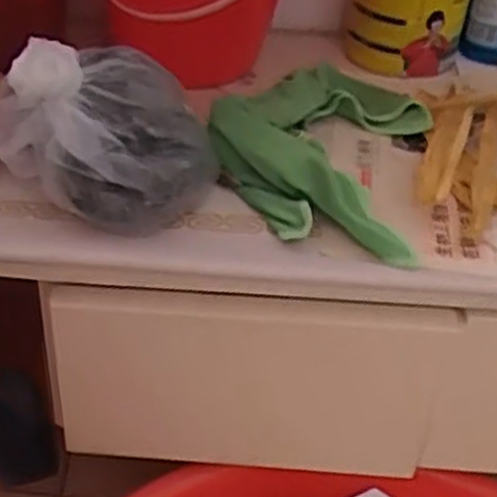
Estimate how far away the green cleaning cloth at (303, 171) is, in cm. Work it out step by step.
Endpoints: (207, 124), (432, 124)
Physical size ≈ 16.8 cm
Size in pixels = 432 − 207 = 225 px
Focal length ≈ 790 px
Distance from the camera = focal length × physical size / size in pixels = 790 × 16.8 / 225 = 59.0 cm
